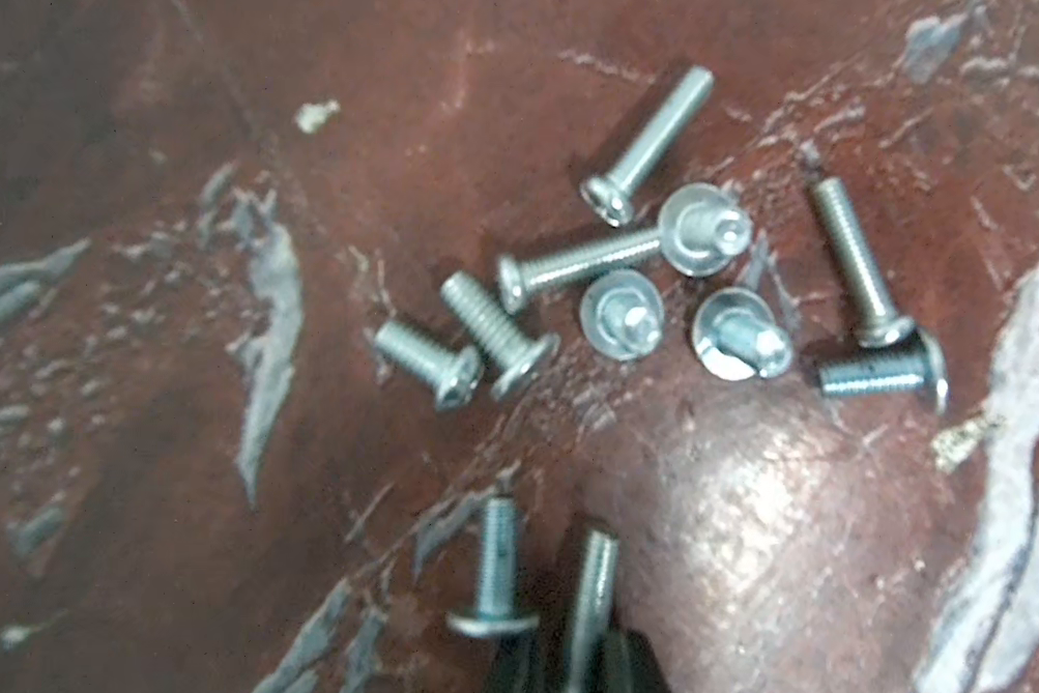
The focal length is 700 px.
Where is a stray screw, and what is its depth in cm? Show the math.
Pixel: (886, 325)
Opposite edges: (812, 189), (892, 344)
Size in pixels = √((892 − 812)² + (344 − 189)²) = 174 px
Real size ≈ 2.3 cm
Depth = focal length × real size ÷ size in pixels = 700 × 2.3 ÷ 174 = 9.3 cm
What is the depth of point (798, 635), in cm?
10.2
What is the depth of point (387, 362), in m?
0.094
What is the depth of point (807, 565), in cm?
10.2
